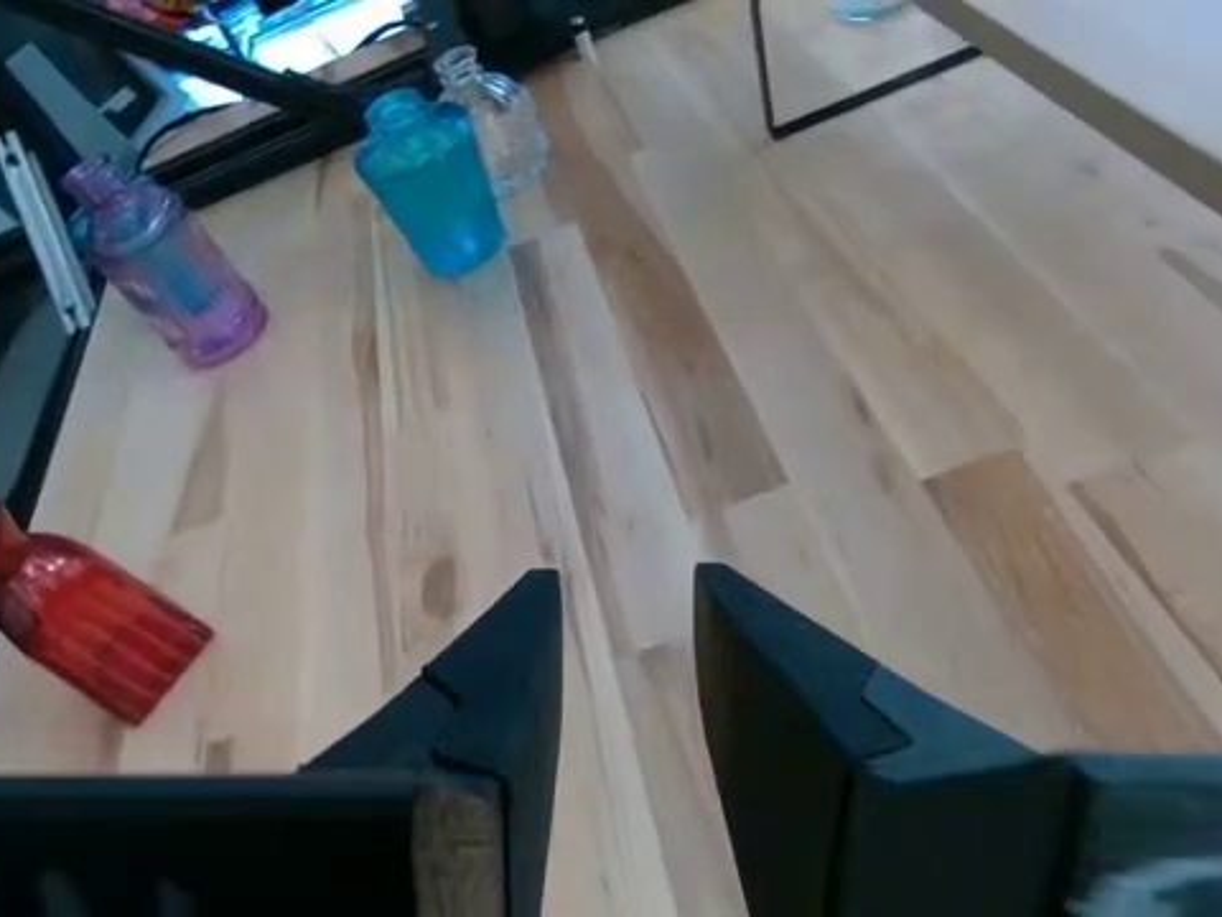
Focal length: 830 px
Does the purple vase at (154, 250) come in narrower than 10 cm?
Answer:
Yes
Keeping the purple vase at (154, 250) where it is, which way must the blue vase at (418, 161) be moved to reach it, right or left?
Answer:
Left
For the purple vase at (154, 250) to reach the red vase at (72, 610), which vertical direction in the image does it need to move?
Answer:
Down
Is the width of the blue vase at (418, 161) shorter than 10 cm?
Answer:
Yes
